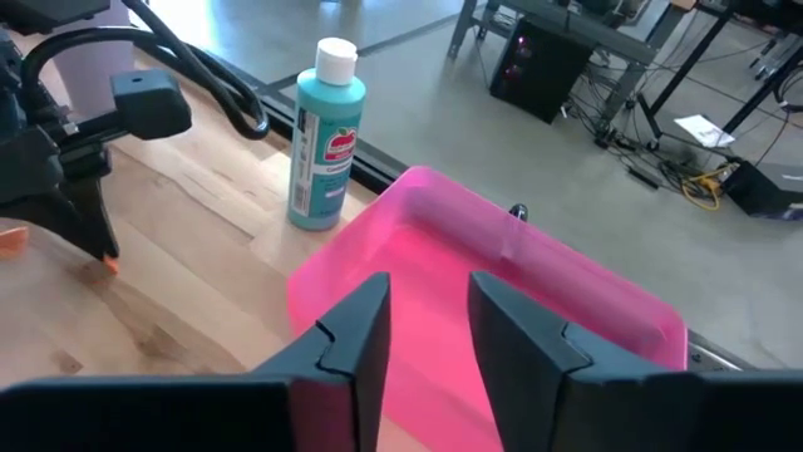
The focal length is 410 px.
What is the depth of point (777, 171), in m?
2.38
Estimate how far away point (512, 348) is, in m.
0.07
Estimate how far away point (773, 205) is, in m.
2.30
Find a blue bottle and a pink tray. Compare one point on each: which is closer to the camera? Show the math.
Blue bottle: at (330, 99), depth ~ 28.3 cm
Pink tray: at (430, 234), depth ~ 39.9 cm
Compare the depths: 28.3 < 39.9
Closer: blue bottle
